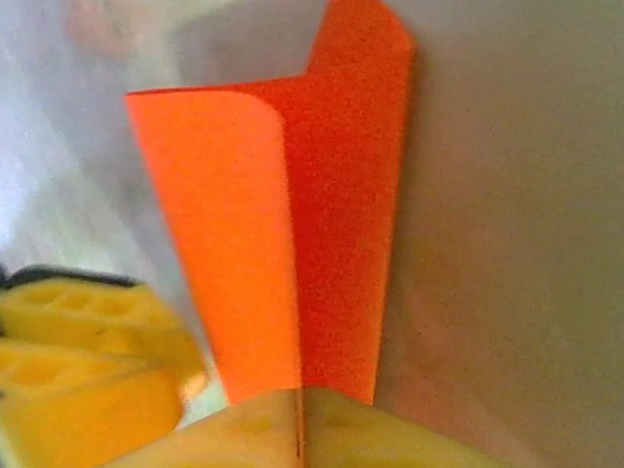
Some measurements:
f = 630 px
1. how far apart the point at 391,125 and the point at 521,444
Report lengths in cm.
about 5.1cm
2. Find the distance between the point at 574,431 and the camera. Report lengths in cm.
about 8.7cm
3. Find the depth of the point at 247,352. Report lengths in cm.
about 13.9cm
